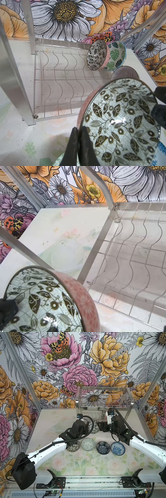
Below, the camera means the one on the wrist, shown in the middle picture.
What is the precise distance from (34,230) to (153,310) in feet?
1.982

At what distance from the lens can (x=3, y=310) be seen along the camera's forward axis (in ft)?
0.516

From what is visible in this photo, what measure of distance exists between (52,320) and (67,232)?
425 mm

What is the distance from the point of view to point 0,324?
6.12 inches

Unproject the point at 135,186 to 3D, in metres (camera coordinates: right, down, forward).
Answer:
(0.188, -0.206, 0.461)

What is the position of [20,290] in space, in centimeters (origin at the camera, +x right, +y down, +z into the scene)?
(-6.4, 4.2, 16.3)

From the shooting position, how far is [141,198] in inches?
19.17

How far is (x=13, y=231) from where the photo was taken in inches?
29.41

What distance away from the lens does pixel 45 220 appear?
2.325ft

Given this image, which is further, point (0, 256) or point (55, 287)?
point (0, 256)

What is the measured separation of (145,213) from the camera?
37.7 cm

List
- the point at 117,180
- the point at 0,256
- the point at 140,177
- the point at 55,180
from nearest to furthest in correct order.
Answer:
the point at 140,177, the point at 117,180, the point at 55,180, the point at 0,256

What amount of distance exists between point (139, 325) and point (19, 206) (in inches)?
28.89

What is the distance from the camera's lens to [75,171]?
21.55 inches

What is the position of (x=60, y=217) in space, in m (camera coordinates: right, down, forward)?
(-0.095, -0.134, 0.665)

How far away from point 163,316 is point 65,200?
0.640 meters

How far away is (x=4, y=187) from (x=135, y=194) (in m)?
0.576

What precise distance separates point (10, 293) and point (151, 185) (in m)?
0.472

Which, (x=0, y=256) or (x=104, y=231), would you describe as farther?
(x=0, y=256)

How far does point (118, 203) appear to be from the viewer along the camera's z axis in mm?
428

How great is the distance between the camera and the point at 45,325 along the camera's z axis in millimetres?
177

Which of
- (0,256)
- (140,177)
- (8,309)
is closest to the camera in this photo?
(8,309)

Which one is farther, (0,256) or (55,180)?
(0,256)
